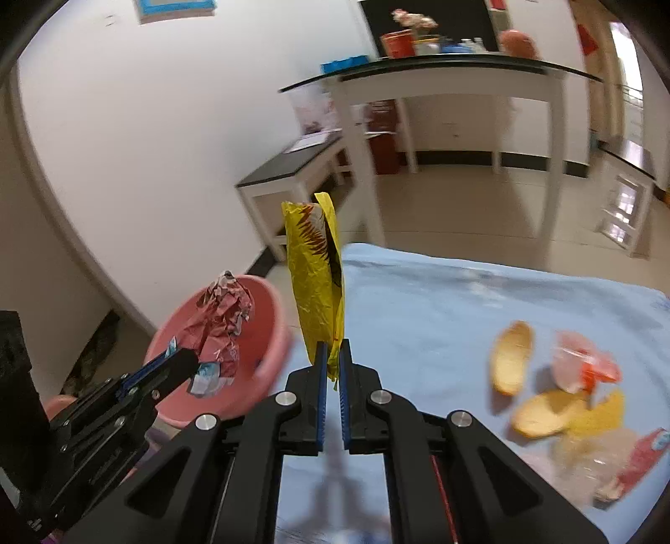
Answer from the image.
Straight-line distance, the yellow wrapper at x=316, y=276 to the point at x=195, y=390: 11.3 centimetres.
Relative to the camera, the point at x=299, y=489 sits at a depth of 16.1 centimetres.
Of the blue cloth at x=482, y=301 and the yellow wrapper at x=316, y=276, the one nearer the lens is the yellow wrapper.
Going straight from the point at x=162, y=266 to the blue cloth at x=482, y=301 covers 89.8 centimetres.
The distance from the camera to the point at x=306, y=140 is 124.9 centimetres.
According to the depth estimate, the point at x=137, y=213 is 62.9 centimetres from the camera.
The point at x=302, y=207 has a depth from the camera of 10.7 centimetres.
